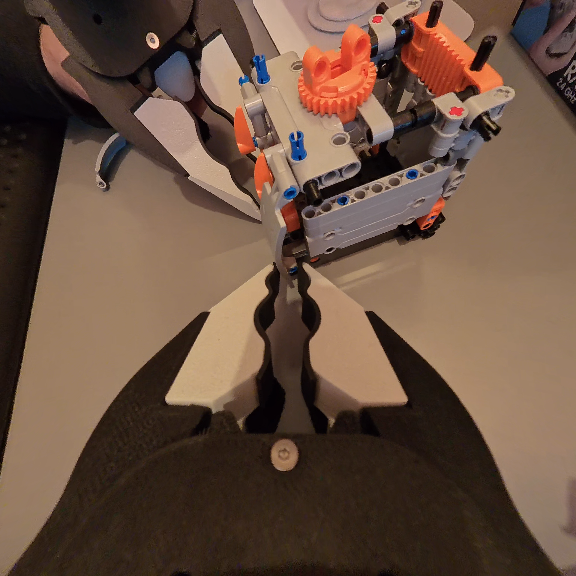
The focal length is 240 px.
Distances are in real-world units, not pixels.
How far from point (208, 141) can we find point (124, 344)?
7.99 inches

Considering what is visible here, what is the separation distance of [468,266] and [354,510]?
0.169 meters

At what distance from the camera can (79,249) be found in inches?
8.88

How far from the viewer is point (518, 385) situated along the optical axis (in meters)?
0.136

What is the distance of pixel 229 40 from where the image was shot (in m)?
0.134

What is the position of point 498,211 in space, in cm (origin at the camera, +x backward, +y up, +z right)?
(-16.8, 5.3, 14.7)

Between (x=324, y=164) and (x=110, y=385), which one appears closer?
(x=324, y=164)

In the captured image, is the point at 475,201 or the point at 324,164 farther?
the point at 475,201

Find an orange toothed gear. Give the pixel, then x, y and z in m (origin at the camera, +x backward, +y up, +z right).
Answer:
(338, 81), at (-0.088, 0.075, 0.018)

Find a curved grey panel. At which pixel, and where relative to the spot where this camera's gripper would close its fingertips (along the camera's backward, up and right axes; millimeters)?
[274, 215], offset (53, 15, -6)

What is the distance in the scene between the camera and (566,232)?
15.6cm

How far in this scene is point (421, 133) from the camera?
0.109 meters

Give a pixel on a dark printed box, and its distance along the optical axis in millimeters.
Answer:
(548,43), 184 millimeters

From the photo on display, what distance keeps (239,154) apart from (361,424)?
0.786 feet

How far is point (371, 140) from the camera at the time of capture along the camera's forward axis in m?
0.094

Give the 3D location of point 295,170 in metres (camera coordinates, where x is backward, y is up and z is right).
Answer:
(-0.089, 0.043, 0.003)

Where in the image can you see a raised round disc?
(336, 12)

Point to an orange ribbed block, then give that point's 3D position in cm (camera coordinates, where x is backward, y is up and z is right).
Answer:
[442,53], at (-9.7, 9.5, 6.2)

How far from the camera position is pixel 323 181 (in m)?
0.090

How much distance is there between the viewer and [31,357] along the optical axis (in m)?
0.198

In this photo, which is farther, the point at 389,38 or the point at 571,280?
the point at 571,280

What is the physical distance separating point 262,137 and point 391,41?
0.227 feet
